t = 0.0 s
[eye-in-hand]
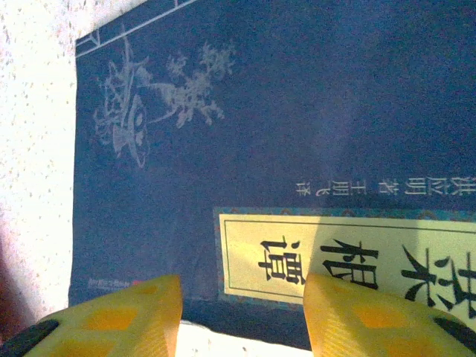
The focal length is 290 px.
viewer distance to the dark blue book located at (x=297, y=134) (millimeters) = 93
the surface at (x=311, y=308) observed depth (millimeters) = 86
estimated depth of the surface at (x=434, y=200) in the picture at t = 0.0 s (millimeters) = 75
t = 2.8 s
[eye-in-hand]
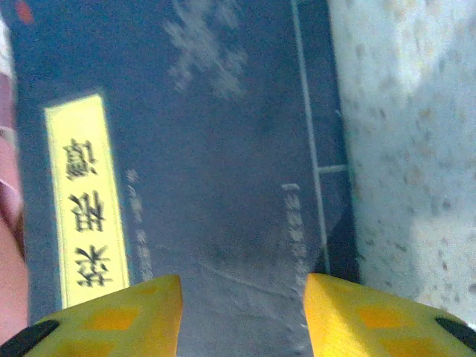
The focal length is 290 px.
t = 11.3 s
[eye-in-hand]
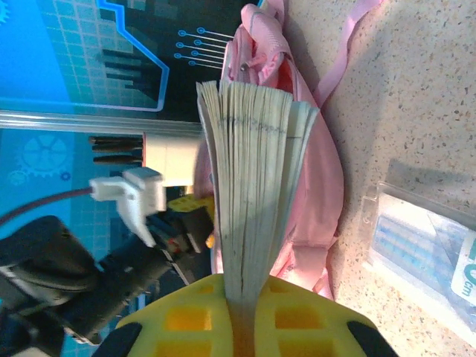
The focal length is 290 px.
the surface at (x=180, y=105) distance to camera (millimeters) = 934
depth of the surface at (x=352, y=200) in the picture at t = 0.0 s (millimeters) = 85
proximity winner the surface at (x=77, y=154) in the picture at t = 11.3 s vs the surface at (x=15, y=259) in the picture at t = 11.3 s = surface at (x=15, y=259) in the picture at t = 11.3 s
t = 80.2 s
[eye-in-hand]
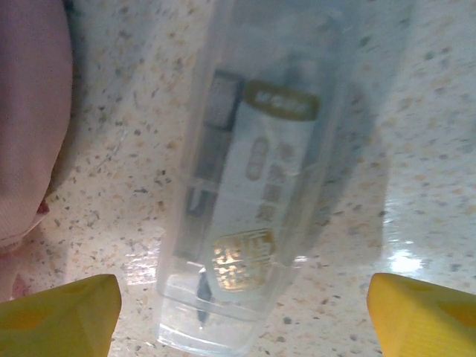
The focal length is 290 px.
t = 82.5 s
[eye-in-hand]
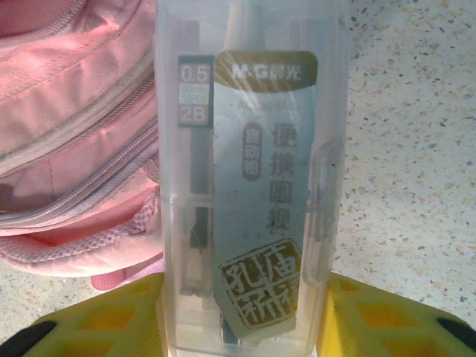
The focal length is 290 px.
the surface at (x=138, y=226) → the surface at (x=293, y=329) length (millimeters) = 96
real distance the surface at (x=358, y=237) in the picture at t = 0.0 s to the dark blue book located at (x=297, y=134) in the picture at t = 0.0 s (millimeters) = 36
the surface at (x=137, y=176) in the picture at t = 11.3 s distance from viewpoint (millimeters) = 277
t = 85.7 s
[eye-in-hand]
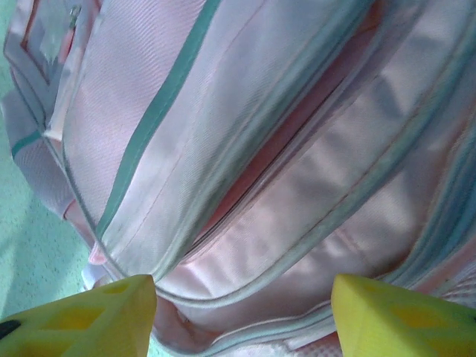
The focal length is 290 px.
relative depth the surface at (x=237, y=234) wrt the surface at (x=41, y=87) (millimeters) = -122
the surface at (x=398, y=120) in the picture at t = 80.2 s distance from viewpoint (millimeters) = 96
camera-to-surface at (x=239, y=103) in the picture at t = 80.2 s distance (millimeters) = 85
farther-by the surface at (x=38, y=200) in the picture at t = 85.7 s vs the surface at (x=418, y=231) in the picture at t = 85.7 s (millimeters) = 255
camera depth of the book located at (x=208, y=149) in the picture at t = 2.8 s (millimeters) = 103
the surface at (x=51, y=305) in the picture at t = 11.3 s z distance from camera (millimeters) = 260
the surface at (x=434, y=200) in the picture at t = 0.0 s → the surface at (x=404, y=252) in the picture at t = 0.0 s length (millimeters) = 16
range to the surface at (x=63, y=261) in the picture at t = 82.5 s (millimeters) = 162
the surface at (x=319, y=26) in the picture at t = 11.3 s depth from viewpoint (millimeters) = 371
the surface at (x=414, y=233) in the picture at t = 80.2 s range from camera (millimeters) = 105
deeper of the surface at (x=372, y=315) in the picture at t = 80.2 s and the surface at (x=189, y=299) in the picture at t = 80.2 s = surface at (x=189, y=299) in the picture at t = 80.2 s
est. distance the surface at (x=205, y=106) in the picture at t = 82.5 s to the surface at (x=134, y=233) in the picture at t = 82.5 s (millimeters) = 95
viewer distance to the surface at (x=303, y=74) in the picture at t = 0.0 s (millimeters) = 90
